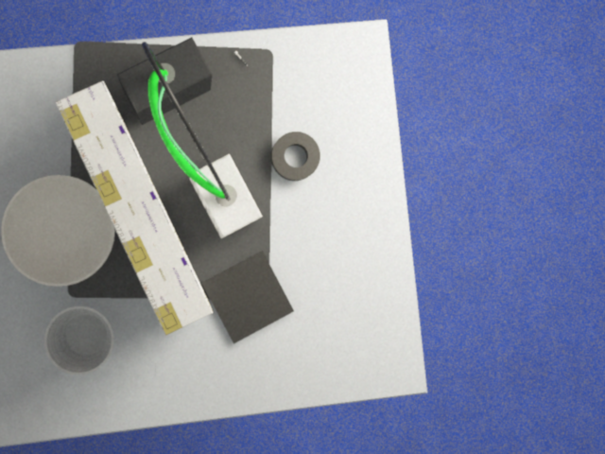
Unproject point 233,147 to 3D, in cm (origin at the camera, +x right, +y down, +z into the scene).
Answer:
(-9.5, -10.9, 119.1)

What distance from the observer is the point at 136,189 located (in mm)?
963

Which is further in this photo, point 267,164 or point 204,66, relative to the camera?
point 267,164

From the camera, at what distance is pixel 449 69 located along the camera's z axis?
1963mm

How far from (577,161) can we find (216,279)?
1120mm

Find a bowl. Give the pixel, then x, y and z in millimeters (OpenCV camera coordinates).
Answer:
[57, 231], at (-325, 6, 1154)

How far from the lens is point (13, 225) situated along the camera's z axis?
3.691ft

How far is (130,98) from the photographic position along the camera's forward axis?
1070mm

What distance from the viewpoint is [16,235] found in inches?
44.46

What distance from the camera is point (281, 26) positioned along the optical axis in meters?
1.917

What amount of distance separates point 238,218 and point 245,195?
0.032m

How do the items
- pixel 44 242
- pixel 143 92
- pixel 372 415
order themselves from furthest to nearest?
pixel 372 415, pixel 44 242, pixel 143 92

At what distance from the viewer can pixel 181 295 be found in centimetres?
96.6

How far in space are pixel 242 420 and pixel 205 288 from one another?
0.779m

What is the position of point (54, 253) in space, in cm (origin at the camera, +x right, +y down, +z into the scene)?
(-32.8, 3.6, 115.2)

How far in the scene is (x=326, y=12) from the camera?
6.336ft

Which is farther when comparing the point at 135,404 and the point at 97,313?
the point at 135,404

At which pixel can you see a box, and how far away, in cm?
(134, 207), 96.2 cm

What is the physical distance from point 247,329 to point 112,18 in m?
0.965
